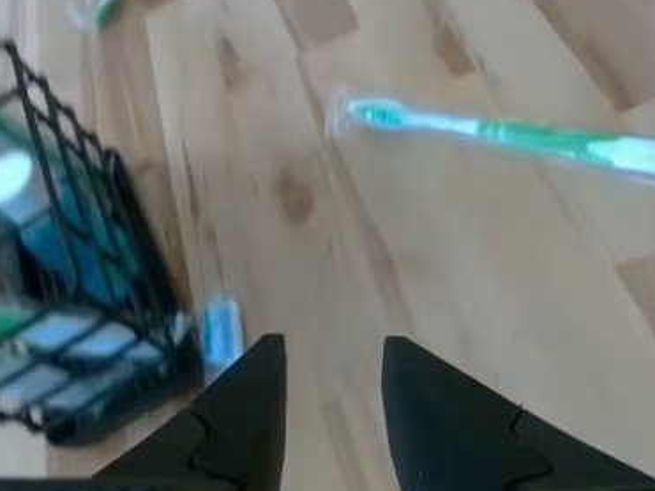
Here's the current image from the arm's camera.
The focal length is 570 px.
* **greater camera distance (the surface at (590, 7), the surface at (576, 308)):** The surface at (590, 7)
* **depth at the surface at (606, 364):** 23 cm
* **depth to the surface at (447, 428):** 7 cm
